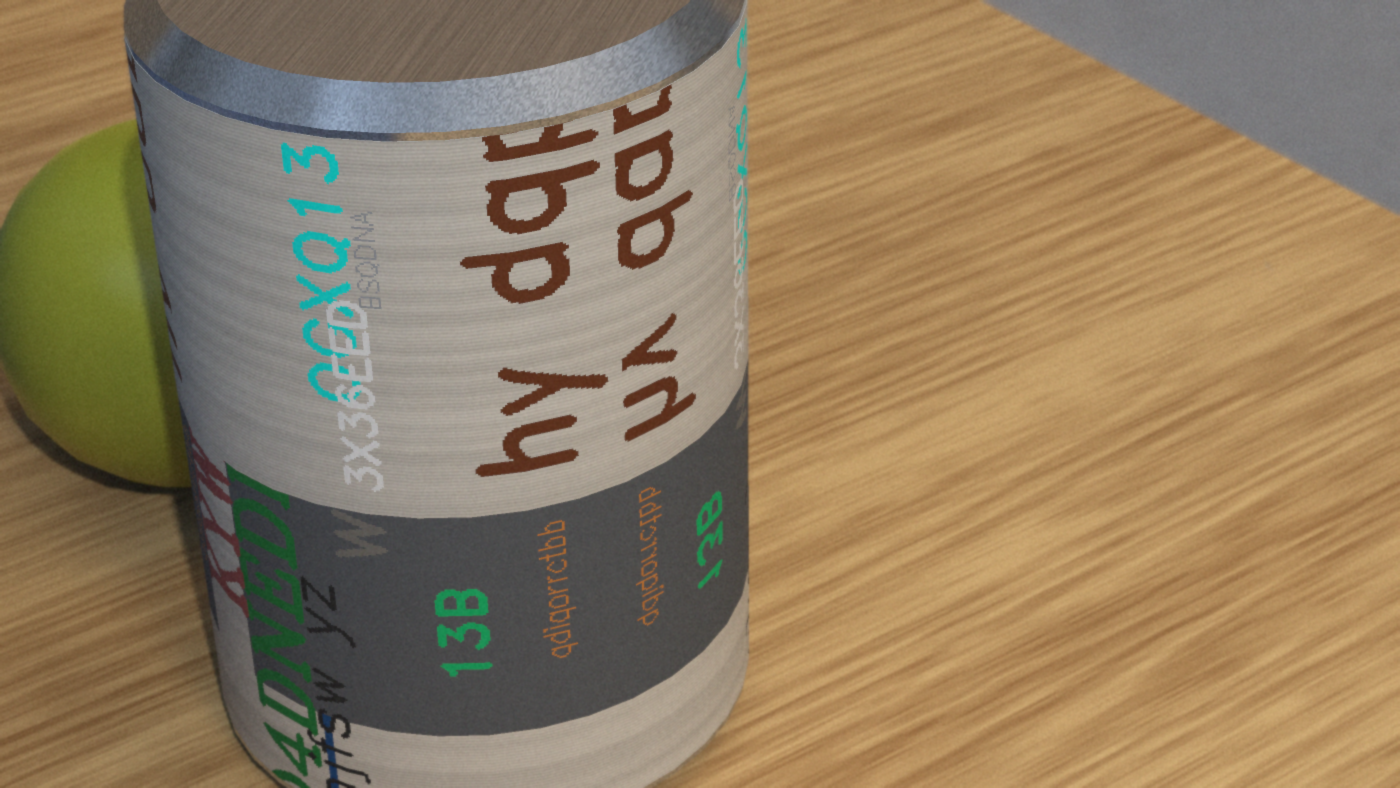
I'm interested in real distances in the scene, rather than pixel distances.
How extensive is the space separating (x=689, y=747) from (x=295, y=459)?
7.1 centimetres

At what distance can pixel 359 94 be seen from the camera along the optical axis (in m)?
0.27

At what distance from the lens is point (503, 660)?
313mm

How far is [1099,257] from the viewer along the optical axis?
457 millimetres

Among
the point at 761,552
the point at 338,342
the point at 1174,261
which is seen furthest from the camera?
the point at 1174,261

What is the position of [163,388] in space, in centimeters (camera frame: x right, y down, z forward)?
(-7.8, -0.1, 37.0)

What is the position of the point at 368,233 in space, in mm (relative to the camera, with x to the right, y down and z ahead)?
(-36, -18, 280)

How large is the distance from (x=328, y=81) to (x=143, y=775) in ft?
0.38

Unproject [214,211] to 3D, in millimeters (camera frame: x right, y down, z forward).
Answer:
(-55, -21, 288)

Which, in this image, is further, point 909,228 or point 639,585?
point 909,228

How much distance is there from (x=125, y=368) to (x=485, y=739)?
8.8 centimetres

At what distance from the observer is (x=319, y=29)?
285mm

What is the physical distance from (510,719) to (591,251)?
0.218 feet

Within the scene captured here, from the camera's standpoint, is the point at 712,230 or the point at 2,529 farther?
the point at 2,529

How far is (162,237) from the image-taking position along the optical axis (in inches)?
11.92

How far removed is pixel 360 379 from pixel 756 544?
11.0cm

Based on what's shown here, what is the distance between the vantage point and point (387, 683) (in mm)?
316

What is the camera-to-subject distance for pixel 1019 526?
0.39 meters

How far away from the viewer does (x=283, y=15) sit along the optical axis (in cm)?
28.8

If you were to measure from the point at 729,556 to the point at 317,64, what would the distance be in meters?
0.09

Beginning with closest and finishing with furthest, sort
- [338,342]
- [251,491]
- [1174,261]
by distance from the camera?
[338,342], [251,491], [1174,261]

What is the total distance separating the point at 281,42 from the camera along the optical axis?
0.926 ft
